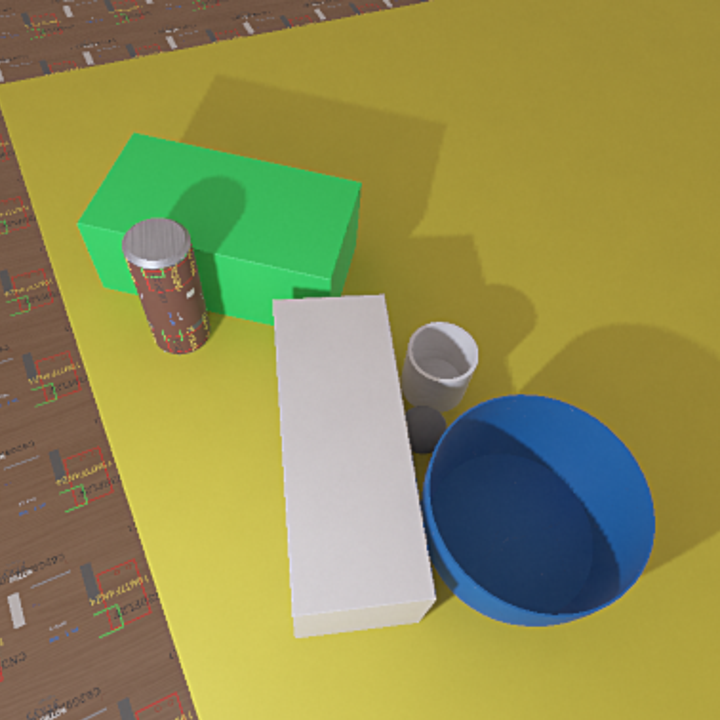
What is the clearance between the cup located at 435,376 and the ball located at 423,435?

approximately 0.009 metres

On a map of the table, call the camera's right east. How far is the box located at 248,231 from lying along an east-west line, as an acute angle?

approximately 13°

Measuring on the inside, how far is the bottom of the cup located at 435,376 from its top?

approximately 0.056 metres

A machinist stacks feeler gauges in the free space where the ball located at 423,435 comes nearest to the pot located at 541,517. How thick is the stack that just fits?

approximately 0.014 metres

